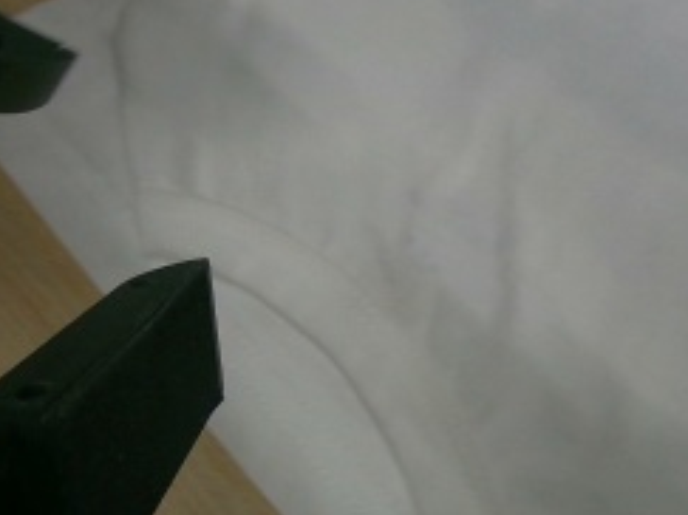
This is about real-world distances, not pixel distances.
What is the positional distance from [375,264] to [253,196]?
0.042m

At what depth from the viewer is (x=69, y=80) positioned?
0.213 metres

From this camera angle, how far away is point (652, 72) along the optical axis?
0.172 meters

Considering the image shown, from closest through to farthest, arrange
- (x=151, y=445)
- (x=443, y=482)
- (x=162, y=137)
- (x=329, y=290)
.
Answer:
(x=151, y=445) → (x=443, y=482) → (x=329, y=290) → (x=162, y=137)

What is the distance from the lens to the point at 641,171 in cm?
16.0

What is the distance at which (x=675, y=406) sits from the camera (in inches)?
5.29

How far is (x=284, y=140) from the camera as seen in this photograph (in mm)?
187

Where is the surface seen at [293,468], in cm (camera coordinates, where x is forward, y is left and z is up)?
(14.8, 1.1, -5.0)

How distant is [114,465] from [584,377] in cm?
10.8

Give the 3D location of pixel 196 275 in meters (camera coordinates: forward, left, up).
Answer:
(0.094, 0.021, -0.003)

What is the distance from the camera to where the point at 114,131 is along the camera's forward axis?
0.200 meters

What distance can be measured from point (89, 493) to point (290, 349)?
3.69 inches

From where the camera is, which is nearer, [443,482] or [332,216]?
[443,482]

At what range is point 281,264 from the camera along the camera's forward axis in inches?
6.72

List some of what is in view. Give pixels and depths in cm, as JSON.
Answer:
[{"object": "white cloth", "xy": [545, 188], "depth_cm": 16.4}]

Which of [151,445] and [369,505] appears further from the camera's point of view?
[369,505]

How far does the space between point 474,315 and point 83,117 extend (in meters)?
0.138

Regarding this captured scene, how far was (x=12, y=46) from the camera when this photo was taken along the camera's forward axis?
113 mm
